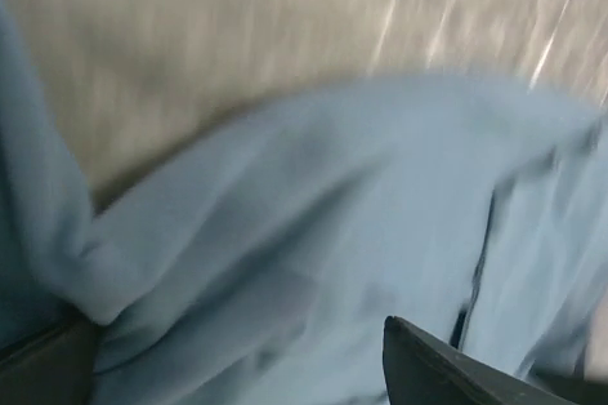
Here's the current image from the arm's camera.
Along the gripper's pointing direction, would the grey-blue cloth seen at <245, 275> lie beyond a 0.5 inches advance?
Yes.
